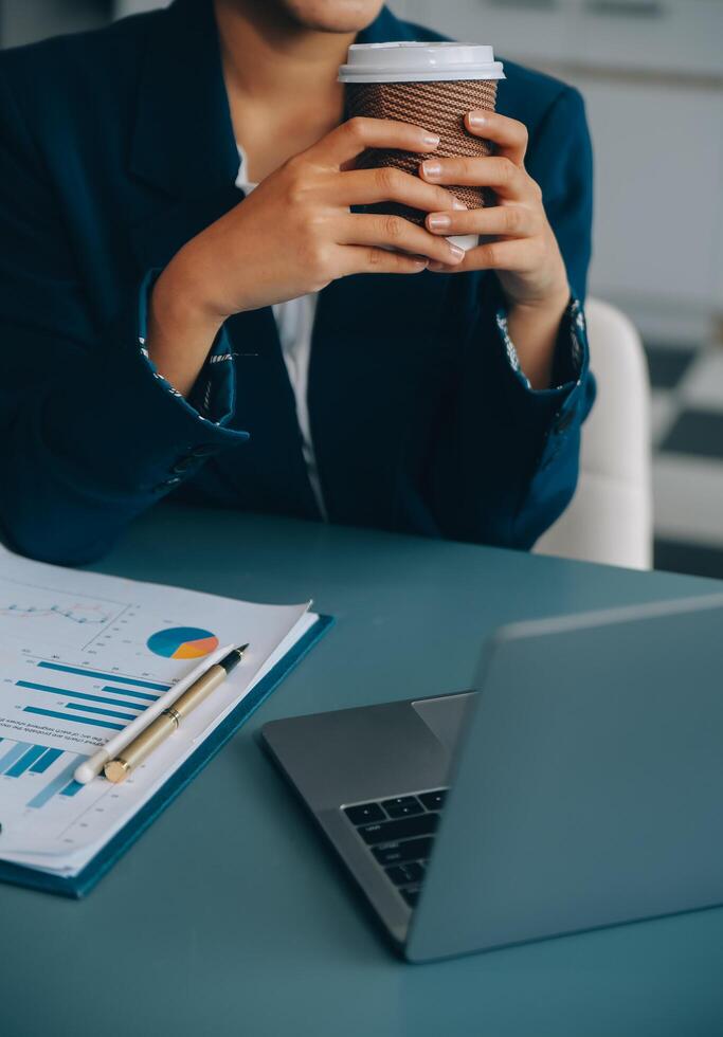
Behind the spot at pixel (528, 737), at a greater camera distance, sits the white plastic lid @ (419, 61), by 8.5 inches.
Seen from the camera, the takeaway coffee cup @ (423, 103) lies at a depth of 42.9 inches.
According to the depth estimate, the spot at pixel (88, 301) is 57.3 inches from the camera.
